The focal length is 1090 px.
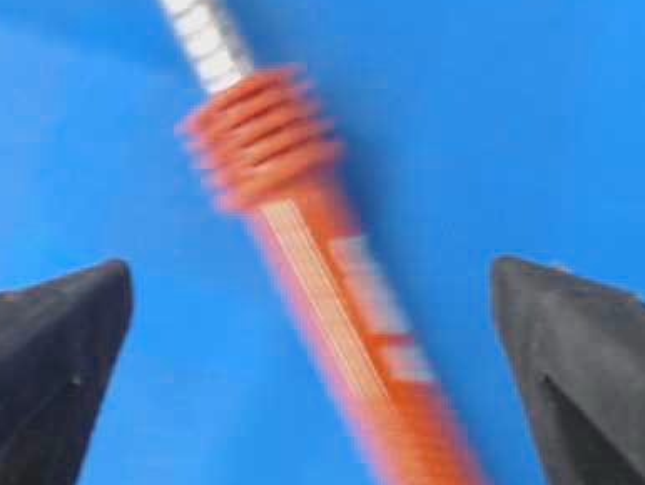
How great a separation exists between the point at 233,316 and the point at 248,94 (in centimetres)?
4.6

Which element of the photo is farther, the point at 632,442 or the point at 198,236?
the point at 198,236

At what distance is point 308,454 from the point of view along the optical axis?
0.730ft

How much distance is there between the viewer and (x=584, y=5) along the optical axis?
0.229 metres

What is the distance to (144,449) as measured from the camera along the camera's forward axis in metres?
0.224

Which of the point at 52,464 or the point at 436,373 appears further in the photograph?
the point at 436,373

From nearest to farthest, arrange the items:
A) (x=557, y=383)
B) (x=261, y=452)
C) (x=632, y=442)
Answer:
(x=632, y=442) → (x=557, y=383) → (x=261, y=452)

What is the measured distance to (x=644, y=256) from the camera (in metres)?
0.226

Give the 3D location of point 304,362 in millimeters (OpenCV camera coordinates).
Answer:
(-4, 25, 224)

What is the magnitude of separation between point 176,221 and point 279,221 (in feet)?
0.088

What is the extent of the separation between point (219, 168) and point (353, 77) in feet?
0.119

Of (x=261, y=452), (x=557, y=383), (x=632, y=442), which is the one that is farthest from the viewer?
(x=261, y=452)

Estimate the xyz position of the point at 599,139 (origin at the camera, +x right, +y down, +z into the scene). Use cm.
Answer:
(5.8, -2.2, 22.8)

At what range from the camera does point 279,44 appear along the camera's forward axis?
0.232 metres

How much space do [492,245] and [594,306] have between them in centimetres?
10.6

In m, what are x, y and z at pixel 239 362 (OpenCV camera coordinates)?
(-0.017, 0.025, 0.225)

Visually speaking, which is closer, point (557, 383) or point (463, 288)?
point (557, 383)

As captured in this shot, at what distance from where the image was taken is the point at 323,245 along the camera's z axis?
21.3 centimetres

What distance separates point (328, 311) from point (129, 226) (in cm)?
4.8

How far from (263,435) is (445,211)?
0.197 feet

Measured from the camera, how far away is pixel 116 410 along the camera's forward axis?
0.225 metres

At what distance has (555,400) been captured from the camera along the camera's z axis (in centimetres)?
13.5

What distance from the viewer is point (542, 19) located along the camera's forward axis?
0.230m
